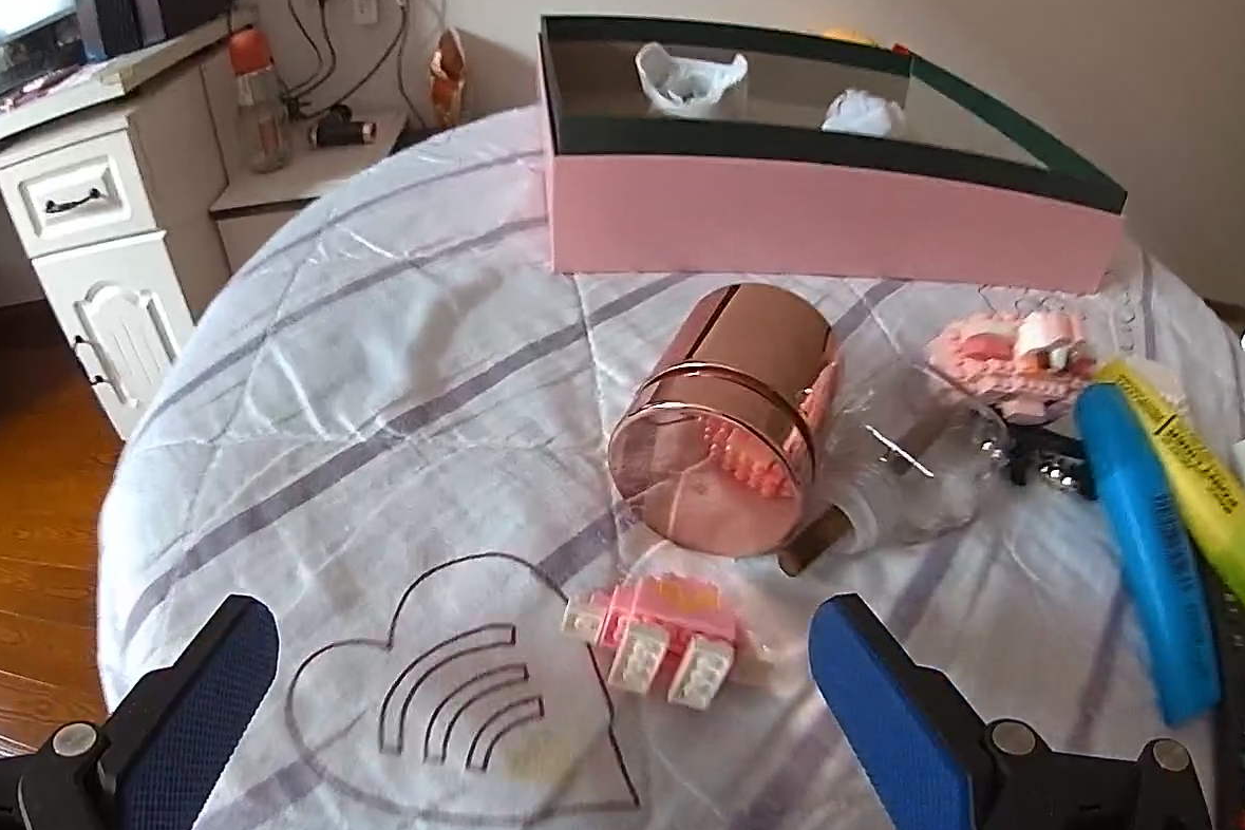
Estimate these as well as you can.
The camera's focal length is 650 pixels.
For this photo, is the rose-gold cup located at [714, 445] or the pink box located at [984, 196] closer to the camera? rose-gold cup
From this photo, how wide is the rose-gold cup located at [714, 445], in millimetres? 40
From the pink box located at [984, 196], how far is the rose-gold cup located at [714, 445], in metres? 0.192
